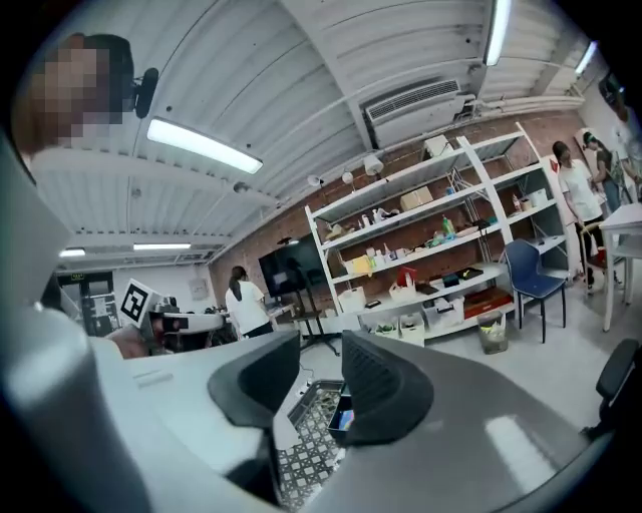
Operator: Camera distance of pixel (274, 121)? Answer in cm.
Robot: 131 cm.
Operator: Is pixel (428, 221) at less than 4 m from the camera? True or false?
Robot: True.
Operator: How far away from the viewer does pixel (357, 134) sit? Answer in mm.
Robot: 1829 mm.
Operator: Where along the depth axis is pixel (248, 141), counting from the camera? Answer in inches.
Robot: 57 in.
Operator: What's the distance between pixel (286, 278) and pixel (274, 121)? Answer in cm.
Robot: 205 cm.
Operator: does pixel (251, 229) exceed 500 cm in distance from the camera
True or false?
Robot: False.
